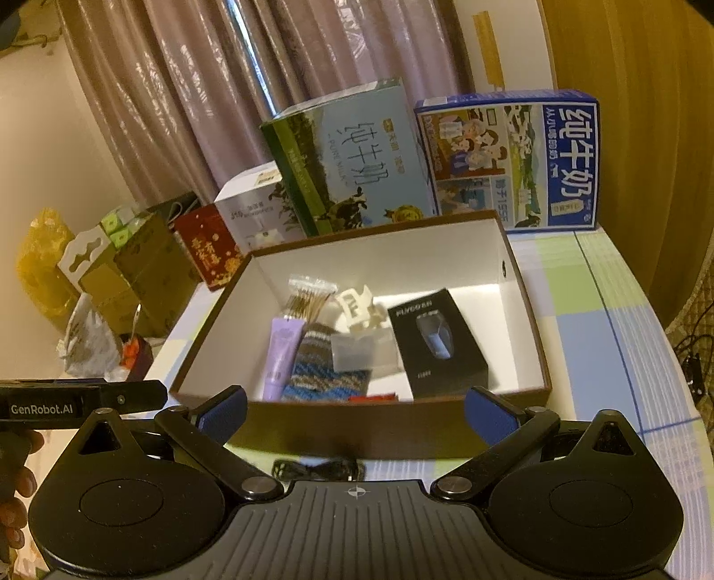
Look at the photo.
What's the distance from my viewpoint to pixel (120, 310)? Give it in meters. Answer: Roughly 1.024 meters.
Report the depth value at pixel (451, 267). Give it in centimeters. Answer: Pixel (451, 267) sits about 42.1 centimeters away.
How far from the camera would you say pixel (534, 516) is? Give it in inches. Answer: The camera is 1.7 inches from pixel (534, 516).
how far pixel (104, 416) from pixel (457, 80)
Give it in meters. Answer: ~1.404 meters
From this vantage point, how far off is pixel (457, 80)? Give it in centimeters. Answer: Close to 103.0 centimeters.
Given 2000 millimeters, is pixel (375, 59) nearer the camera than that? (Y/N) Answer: Y
